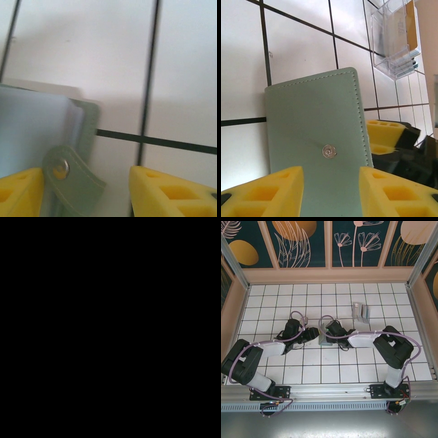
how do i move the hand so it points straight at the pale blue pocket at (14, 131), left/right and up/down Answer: left: 4.1 cm; up: 1.6 cm
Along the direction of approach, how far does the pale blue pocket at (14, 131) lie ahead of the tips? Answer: 1.9 cm
